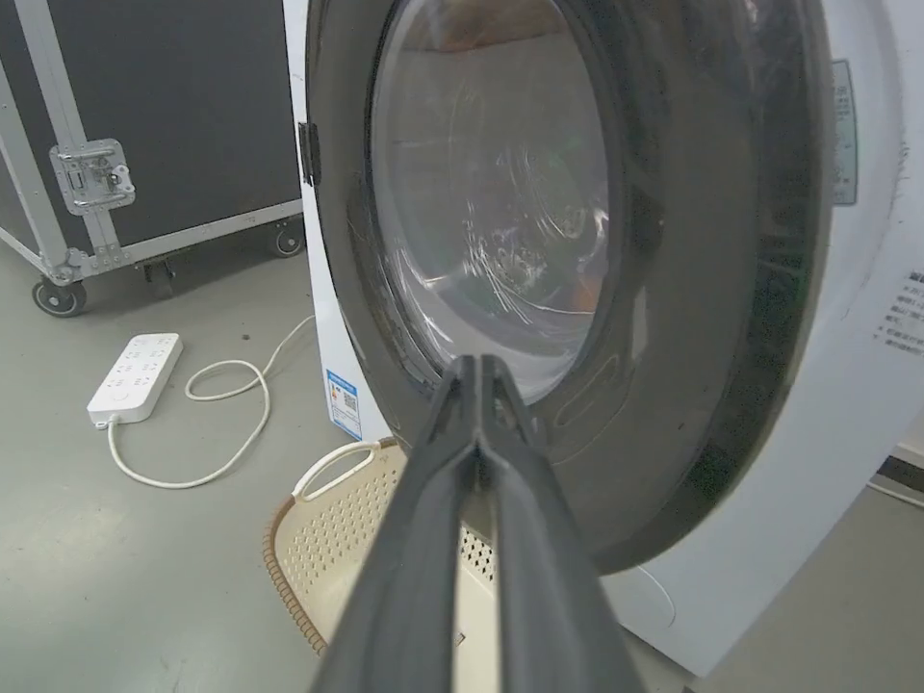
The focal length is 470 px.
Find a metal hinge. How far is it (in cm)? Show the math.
Position in the image: (90, 165)
Opposite edges: (84, 145), (103, 209)
Apparent span = √((103 - 84)² + (209 - 145)²) = 67 px
True span ≈ 12.1 cm
Depth = focal length · true span / apparent span = 470 · 12.1 / 67 = 84.9 cm
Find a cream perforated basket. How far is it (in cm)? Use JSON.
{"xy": [326, 521], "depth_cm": 56.2}
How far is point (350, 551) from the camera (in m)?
0.609
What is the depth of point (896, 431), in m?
0.288
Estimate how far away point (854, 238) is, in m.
0.277
